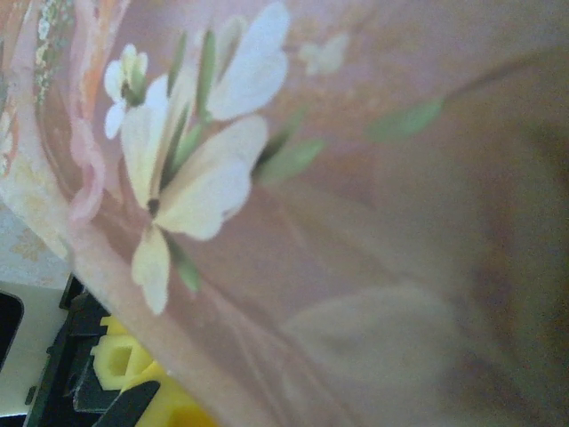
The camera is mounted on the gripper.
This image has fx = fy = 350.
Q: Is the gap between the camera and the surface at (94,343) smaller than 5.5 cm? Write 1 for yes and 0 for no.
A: 0
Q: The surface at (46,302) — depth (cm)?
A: Roughly 14.9 cm.
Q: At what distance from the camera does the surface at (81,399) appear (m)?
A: Roughly 0.123 m from the viewpoint.
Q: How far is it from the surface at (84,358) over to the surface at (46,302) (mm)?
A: My estimate is 34 mm.
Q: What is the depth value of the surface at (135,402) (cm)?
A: About 6.2 cm.
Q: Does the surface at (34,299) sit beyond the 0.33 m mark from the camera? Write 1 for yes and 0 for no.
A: 0
